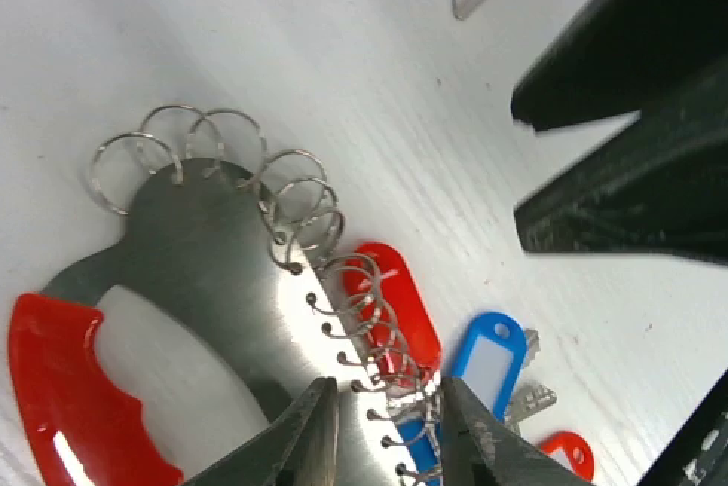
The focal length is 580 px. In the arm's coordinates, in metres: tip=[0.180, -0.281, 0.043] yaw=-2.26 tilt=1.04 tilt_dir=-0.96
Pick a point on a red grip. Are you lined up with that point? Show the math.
Red grip: pixel (52, 405)
Where the gripper would land, going straight down: (344, 386)
Gap right in the image ≈ -0.078 m
Gap up in the image ≈ -0.003 m
Image right, in the arm's axes = (cos(yaw), sin(yaw)) = (cos(-2.26), sin(-2.26)) = (-0.636, -0.772)
Image up, in the arm's axes = (-sin(yaw), cos(yaw)) = (0.772, -0.636)
Move = gap right × image right + gap up × image up = -0.078 × (-0.636, -0.772) + (-0.003) × (0.772, -0.636) = (0.047, 0.062) m
Goal = tip + move = (0.180, -0.281) + (0.047, 0.062) = (0.227, -0.219) m
Distance to move = √(0.047² + 0.062²) = 0.078 m
Lined up (within 0.02 m)? 0.078 ≥ 0.02, so no
